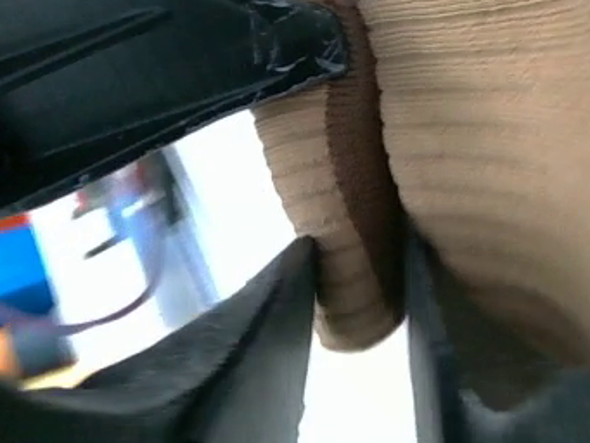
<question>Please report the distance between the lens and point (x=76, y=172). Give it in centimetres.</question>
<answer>about 14.2 cm</answer>
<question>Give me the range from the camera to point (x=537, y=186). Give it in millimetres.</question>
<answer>about 104 mm</answer>
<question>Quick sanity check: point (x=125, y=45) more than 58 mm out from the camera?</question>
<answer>yes</answer>
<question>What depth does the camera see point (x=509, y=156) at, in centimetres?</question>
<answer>about 10.4 cm</answer>
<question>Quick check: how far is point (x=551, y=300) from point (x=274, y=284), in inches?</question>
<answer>about 1.8 in</answer>
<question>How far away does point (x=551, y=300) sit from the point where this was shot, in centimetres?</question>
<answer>about 11.2 cm</answer>
